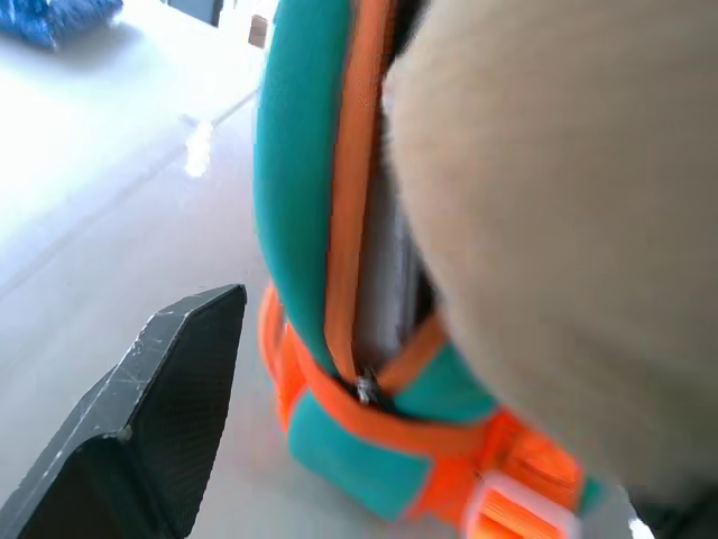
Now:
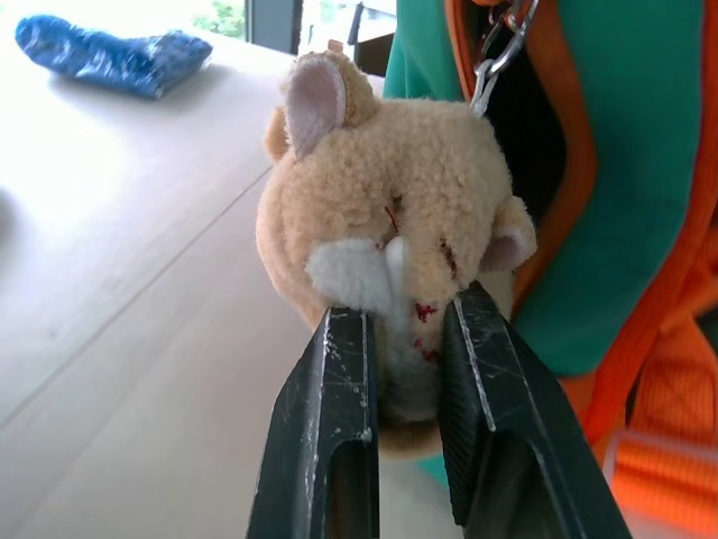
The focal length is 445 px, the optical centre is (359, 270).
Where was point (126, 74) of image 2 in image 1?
[16, 16]
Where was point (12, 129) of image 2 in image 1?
out of view
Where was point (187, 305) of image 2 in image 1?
[83, 287]
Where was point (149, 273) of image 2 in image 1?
[40, 248]
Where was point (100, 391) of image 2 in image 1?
out of view
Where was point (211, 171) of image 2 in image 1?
[116, 142]
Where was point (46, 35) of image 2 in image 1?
out of view
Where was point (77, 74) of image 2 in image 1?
out of view
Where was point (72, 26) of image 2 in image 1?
out of view
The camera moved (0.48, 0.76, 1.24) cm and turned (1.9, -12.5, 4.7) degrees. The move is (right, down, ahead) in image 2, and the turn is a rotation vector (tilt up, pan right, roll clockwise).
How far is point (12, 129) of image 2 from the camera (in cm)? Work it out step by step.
In image 1: out of view, so can't triangulate
Depth ~ 36.8 cm
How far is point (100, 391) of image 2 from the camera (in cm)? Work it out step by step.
In image 1: out of view, so can't triangulate
Depth ~ 20.7 cm
